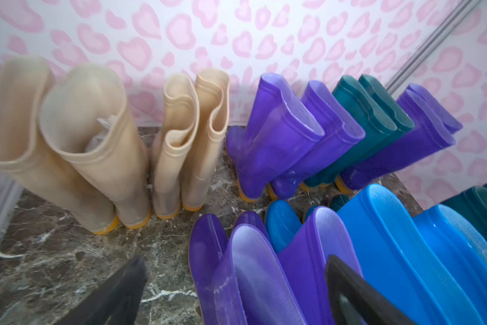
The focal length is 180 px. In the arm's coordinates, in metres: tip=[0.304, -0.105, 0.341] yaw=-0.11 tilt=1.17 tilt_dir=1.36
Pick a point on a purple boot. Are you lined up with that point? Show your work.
Purple boot: pixel (282, 131)
Spot straight below the gripper: (194, 305)
Error right in the image ≈ 0.105 m
Error up in the image ≈ 0.209 m
Image right, in the arm's axes = (cos(yaw), sin(yaw)) = (cos(-0.11), sin(-0.11)) = (0.994, -0.110)
Image up, in the arm's axes = (-sin(yaw), cos(yaw)) = (0.110, 0.994)
Move = error right × image right + error up × image up = 0.105 × (0.994, -0.110) + 0.209 × (0.110, 0.994) = (0.127, 0.196) m
Target = tip + move = (0.304, -0.105) + (0.127, 0.196) = (0.431, 0.091) m
Distance to move = √(0.127² + 0.196²) = 0.234 m
Lined up (within 0.02 m)? 0.234 ≥ 0.02, so no
